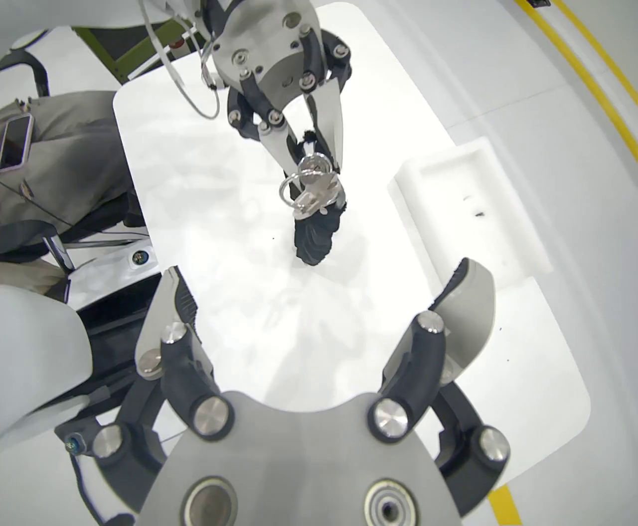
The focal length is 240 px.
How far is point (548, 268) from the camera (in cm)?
35.5
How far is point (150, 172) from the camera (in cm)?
45.1
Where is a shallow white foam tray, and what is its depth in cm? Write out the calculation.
Location: (464, 208)
Edges: (412, 244), (519, 198)
Apparent span = √((519 − 412)² + (244 − 198)²) = 116 px
Actual span ≈ 18.8 cm
Depth = focal length × actual span / apparent span = 240 × 18.8 / 116 = 38.9 cm
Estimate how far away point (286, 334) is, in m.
0.394
